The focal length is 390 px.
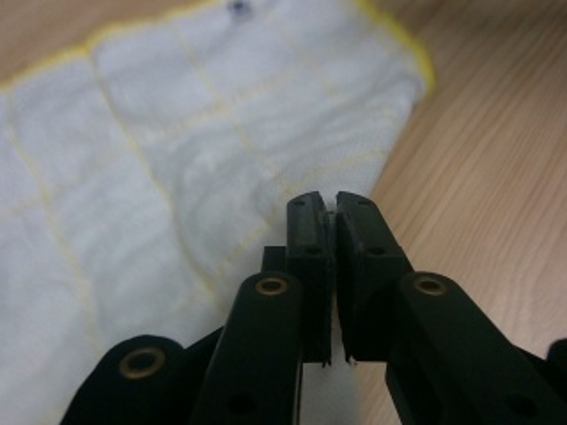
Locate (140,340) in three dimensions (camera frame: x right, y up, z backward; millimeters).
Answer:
(-23, -21, -63)

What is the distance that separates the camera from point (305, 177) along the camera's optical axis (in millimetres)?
161

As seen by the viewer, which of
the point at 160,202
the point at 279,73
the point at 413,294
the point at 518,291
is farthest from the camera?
the point at 279,73

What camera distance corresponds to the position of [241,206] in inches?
6.24

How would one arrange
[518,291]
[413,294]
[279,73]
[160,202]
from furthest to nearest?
1. [279,73]
2. [160,202]
3. [518,291]
4. [413,294]

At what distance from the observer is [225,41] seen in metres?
0.208

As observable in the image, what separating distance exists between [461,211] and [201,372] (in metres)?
0.122

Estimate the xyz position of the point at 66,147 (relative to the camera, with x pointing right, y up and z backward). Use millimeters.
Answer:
(-103, 31, -185)

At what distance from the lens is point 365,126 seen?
17.0cm

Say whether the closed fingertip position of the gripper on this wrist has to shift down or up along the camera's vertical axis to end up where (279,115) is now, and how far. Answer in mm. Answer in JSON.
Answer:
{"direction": "up", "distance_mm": 53}

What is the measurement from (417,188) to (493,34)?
102 millimetres

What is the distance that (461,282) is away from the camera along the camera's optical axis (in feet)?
0.447

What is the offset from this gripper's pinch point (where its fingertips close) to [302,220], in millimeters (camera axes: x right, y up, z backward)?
(-8, 6, 18)

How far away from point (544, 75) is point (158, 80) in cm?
18.9

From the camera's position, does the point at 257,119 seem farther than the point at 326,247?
Yes

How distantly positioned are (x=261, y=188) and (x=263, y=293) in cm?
9.4

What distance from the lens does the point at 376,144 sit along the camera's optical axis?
0.164 metres

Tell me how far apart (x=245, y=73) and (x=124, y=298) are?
12.1cm

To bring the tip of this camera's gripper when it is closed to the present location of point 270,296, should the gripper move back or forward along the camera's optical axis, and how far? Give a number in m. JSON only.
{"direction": "back", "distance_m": 0.044}

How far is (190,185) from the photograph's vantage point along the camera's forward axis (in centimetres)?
16.7

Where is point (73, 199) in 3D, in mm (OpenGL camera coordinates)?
(-92, 6, -171)

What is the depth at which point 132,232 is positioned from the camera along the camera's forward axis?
0.160 m

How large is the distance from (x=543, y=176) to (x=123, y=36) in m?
0.224

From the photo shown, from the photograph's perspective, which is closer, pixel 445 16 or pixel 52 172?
pixel 52 172

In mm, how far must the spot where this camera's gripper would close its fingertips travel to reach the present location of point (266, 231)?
42

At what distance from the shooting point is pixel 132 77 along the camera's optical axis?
8.00 inches

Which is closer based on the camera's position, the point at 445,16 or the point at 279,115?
the point at 279,115
